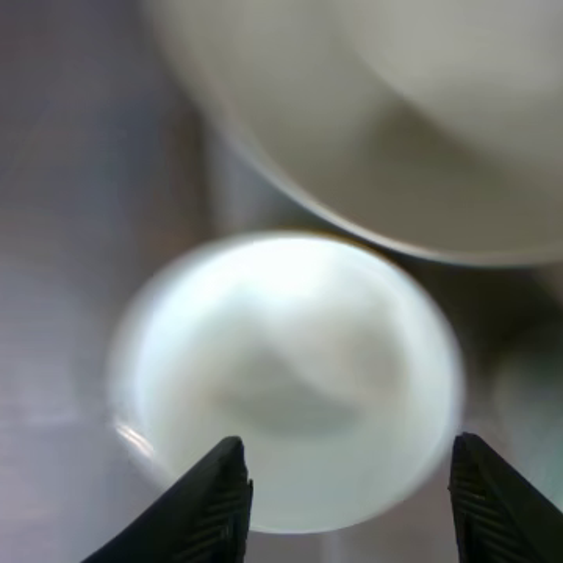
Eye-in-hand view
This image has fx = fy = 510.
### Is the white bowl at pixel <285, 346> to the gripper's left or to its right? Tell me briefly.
Left, that's it.

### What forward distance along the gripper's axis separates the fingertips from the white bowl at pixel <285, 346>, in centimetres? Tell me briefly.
12.5 centimeters.

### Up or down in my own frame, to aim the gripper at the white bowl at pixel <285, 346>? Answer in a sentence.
Move the gripper down.

